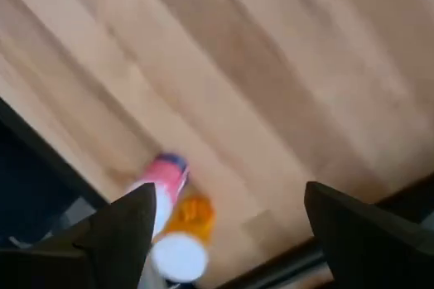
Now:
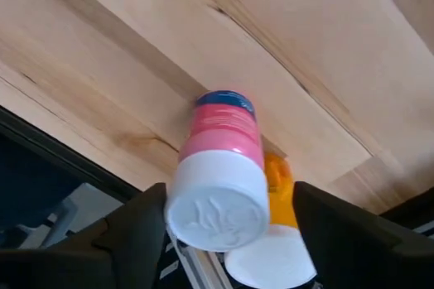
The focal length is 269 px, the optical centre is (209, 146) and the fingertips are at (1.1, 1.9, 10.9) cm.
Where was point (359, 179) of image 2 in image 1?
[259, 225]
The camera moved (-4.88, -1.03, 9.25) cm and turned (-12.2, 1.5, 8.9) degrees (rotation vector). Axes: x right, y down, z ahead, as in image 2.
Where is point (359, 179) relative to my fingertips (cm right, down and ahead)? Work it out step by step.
In image 1: (259, 225)
Lens distortion: small
With the camera's turn undone = (259, 225) rotated by (12.2, -1.5, -8.9) degrees = (257, 158)
Shift in x = 257 - 359 = -102 px
Pixels from centre = 257 - 209 = 48 px
Depth = (focal length * move right - pixels from centre * move ahead) / shift = (269 * (-4.88) - 48 * 9.25) / (-102) = (-1312.72 - 444) / (-102) = -1756.72 / (-102) = 17.2 cm
Right of the camera = (x - centre x) * depth / focal length = (359 - 209) * 17.2 / 269 = 9.6 cm
Down from the camera = (y - centre y) * depth / focal length = (179 - 146) * 17.2 / 269 = 2.1 cm
From the fingertips = (right, down, depth) - fingertips = (9.6, 2.1, 17.2) - (1.1, 1.9, 10.9) = (8.5, 0.2, 6.3) cm
Between the fingers? no
